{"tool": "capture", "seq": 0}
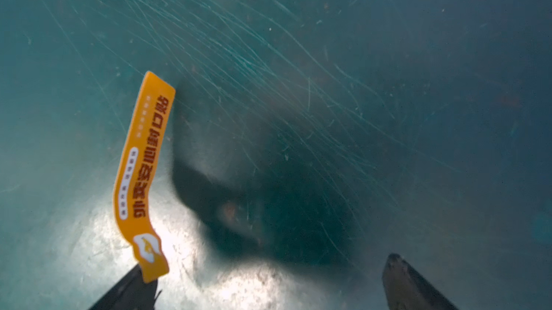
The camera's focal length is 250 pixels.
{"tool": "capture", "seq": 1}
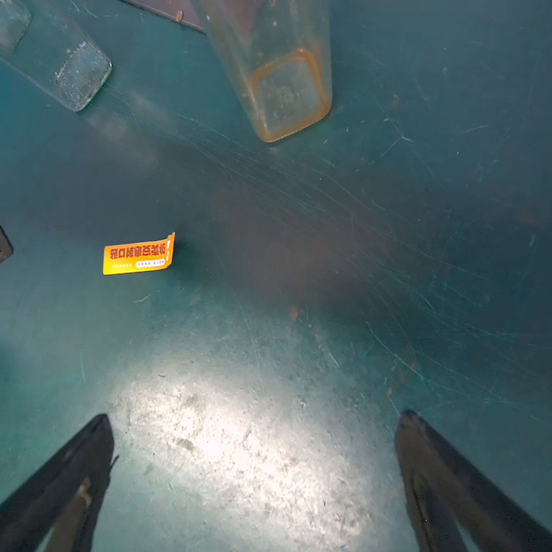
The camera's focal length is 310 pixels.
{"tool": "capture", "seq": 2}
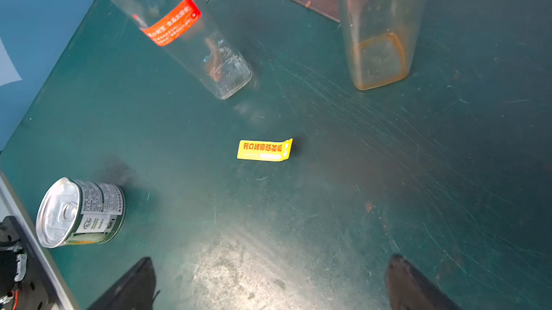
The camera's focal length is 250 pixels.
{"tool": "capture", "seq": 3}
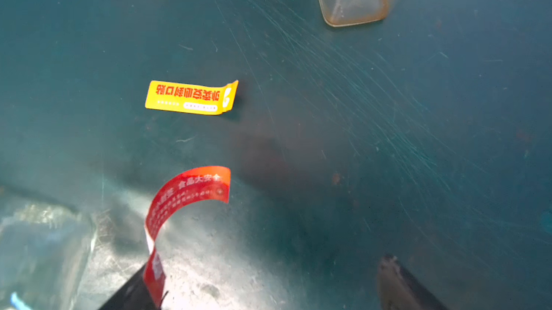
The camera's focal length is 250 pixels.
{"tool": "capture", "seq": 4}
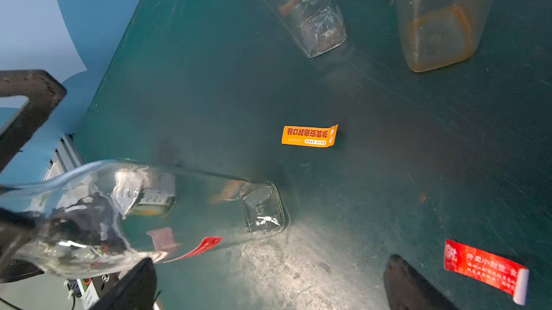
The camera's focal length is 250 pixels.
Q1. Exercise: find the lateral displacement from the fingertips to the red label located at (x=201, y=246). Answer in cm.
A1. left: 4.3

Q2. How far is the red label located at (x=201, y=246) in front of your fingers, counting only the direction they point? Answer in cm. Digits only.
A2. 5.6

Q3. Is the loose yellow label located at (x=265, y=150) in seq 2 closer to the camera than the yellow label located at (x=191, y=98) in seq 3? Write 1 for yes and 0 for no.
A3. 0

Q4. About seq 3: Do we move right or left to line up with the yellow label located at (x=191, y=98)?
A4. left

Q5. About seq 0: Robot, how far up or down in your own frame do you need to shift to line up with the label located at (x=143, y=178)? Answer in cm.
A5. up: 2.6

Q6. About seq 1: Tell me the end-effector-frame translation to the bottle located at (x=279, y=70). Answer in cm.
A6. right: 1.6, up: 9.8 and forward: 12.7

